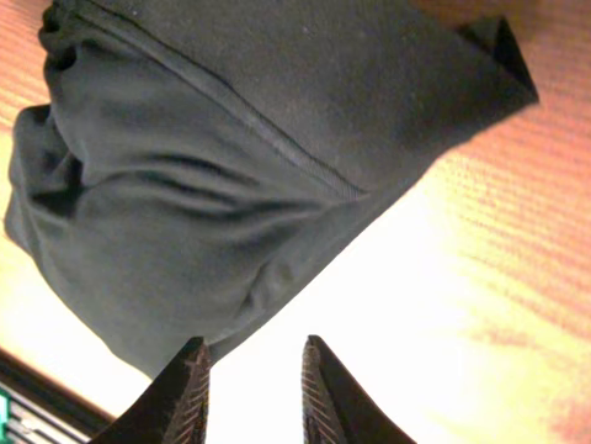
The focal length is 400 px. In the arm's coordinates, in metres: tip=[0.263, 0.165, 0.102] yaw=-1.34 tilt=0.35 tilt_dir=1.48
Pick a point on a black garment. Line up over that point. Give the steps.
Black garment: at (248, 121)
Spot straight below the gripper: (329, 230)
Offset right in the image ~ -0.032 m
Offset up in the image ~ 0.051 m
Image right, in the arm's axes = (cos(yaw), sin(yaw)) = (cos(-1.34), sin(-1.34)) = (0.229, -0.973)
Image up, in the arm's axes = (-sin(yaw), cos(yaw)) = (0.973, 0.229)
Move = offset right * image right + offset up * image up = -0.032 * (0.229, -0.973) + 0.051 * (0.973, 0.229) = (0.042, 0.043) m
New position = tip + move = (0.263, 0.165) + (0.042, 0.043) = (0.305, 0.208) m
Length of the move = sqrt(0.042**2 + 0.043**2) = 0.060 m
Lined up before moving (within 0.02 m)? 0.060 >= 0.02, so no
